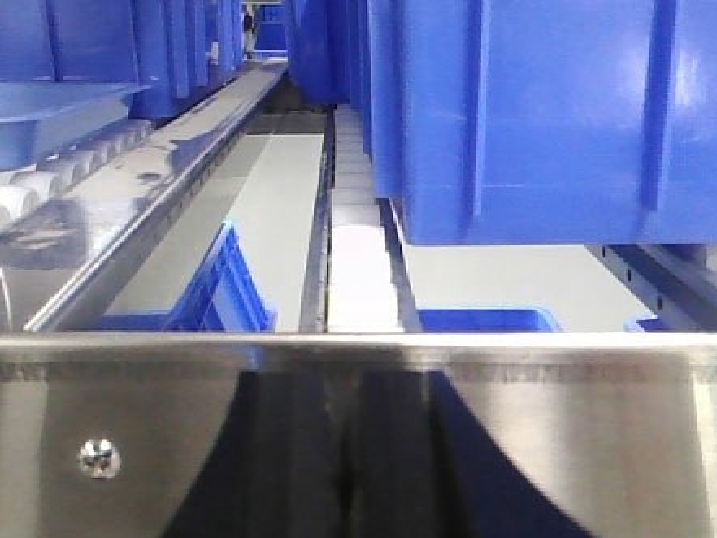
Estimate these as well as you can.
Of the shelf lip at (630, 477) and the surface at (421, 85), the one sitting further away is the surface at (421, 85).
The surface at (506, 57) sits 28.2cm from the camera.
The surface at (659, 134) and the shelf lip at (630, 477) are 15.0cm apart.
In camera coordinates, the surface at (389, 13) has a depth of 31.3cm.
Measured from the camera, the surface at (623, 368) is 18.3cm away.
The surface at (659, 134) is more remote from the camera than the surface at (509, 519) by 21.3cm.
